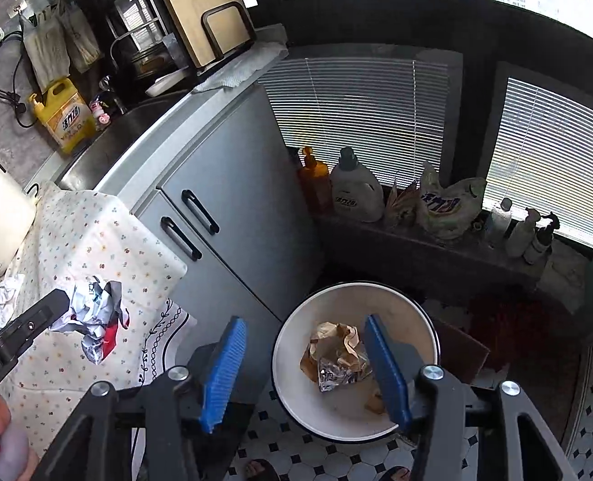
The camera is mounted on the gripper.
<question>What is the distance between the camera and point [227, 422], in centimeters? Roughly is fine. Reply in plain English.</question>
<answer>The camera sees point [227, 422] at a depth of 78 cm.</answer>
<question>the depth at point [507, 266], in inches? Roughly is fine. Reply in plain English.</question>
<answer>Along the camera's viewing axis, point [507, 266] is 26 in out.</answer>
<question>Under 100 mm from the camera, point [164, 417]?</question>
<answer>Yes</answer>
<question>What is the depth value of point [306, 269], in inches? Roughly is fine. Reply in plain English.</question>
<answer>In camera coordinates, point [306, 269] has a depth of 39 in.</answer>
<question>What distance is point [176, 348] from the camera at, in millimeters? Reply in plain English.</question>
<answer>Point [176, 348] sits 501 mm from the camera.</answer>
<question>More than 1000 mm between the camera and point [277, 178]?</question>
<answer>No</answer>
